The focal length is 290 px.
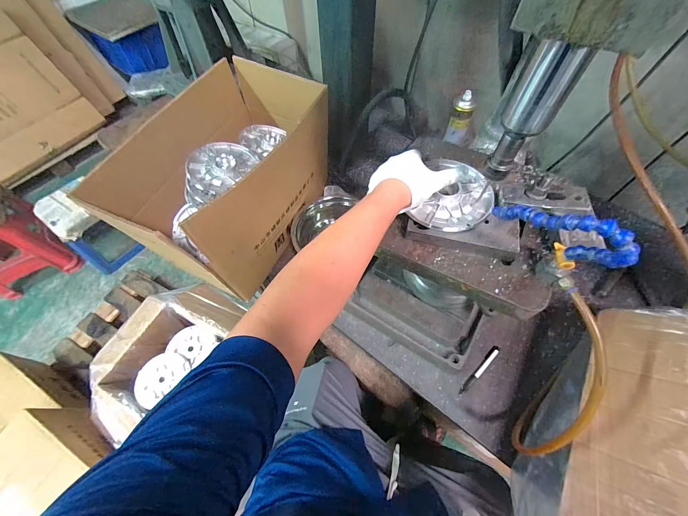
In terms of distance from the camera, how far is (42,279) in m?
1.514

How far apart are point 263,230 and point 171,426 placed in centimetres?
48.1

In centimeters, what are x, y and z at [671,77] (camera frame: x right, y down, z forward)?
(80.6, -44.6, 71.4)

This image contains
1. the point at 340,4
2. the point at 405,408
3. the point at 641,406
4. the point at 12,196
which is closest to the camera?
the point at 641,406

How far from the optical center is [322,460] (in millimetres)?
490

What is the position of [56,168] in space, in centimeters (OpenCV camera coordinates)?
(-172.7, -53.8, 174.3)

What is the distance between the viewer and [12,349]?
1237 mm

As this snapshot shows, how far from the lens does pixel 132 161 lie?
611 mm

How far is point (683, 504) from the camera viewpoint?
35.6 cm

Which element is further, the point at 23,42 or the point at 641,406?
the point at 23,42

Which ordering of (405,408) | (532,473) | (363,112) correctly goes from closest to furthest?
(532,473)
(363,112)
(405,408)

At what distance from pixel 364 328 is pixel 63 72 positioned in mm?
2249

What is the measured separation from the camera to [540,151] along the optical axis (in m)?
1.009

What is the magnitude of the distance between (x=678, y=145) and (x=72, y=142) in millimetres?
2783

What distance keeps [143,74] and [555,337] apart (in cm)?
232.5

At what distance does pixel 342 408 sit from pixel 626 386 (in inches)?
18.93

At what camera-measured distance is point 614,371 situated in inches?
18.74

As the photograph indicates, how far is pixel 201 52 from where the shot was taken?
0.713 metres

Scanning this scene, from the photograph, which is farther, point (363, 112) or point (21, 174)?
point (21, 174)

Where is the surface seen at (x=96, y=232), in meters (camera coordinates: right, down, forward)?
(-1.276, -0.130, 1.494)

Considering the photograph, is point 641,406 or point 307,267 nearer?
point 307,267

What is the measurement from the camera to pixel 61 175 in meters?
1.789

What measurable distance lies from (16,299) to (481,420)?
2.091 meters
